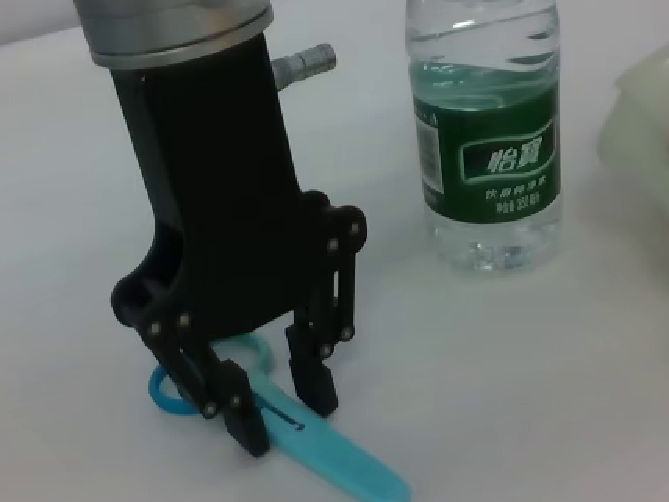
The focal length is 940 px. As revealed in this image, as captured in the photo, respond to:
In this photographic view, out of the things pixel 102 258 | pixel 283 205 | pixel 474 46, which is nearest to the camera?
pixel 283 205

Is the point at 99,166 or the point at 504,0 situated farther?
the point at 99,166

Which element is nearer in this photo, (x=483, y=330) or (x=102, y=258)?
(x=483, y=330)

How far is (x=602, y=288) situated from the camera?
39.7 centimetres

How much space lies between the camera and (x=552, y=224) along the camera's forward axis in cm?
41.1

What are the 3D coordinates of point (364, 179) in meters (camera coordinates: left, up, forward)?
(-0.016, 0.038, 0.499)

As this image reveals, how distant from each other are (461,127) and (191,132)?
141 millimetres

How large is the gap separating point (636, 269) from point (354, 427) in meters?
0.14

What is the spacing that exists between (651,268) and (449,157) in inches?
3.86

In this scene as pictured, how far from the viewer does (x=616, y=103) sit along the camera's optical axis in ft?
1.36

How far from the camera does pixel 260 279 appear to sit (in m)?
0.30

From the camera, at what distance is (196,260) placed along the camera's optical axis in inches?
11.26

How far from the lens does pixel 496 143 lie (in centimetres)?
37.6

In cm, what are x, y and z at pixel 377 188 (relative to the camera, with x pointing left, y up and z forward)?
(-2.2, 3.2, 48.9)

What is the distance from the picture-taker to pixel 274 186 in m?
0.29

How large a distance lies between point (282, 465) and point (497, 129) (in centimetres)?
15.2

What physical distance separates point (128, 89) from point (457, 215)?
0.18 m

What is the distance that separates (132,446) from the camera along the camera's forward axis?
0.36m

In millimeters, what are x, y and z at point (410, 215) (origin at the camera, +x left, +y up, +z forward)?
(-37, 18, 464)

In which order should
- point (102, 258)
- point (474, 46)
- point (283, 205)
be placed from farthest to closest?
point (102, 258) > point (474, 46) > point (283, 205)

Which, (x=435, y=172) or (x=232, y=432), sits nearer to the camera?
(x=232, y=432)

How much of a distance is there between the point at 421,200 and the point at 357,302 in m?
0.08

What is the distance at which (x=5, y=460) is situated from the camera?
364 mm
